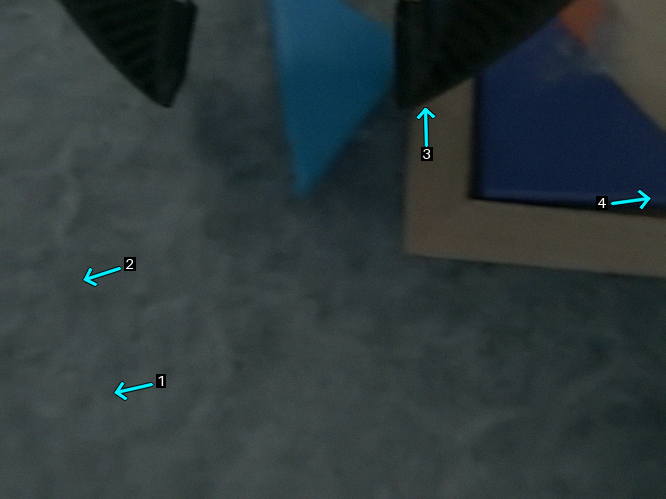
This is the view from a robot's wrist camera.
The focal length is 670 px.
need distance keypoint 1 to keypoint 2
They're about 0.021 m apart.
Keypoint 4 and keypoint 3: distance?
Approximately 0.045 m.
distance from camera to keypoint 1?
It's 0.121 m away.
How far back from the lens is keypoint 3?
Close to 0.126 m.
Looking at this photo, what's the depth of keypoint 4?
Roughly 0.124 m.
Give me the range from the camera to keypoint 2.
Roughly 0.123 m from the viewpoint.
